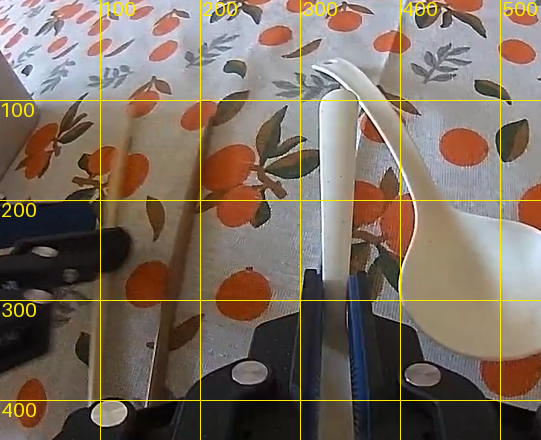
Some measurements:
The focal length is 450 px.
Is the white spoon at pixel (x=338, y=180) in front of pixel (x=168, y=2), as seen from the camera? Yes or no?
yes
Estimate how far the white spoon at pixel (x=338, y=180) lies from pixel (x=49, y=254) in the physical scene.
4.0 inches
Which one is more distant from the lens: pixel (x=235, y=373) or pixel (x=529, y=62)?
pixel (x=529, y=62)
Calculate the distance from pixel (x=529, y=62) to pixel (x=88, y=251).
8.8 inches
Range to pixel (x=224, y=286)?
6.6 inches
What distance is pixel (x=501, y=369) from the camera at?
4.9 inches
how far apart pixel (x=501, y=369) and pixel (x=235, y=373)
3.6 inches
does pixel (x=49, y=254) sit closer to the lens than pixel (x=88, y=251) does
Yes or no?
yes
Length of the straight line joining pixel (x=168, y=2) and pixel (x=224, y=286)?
9.9 inches
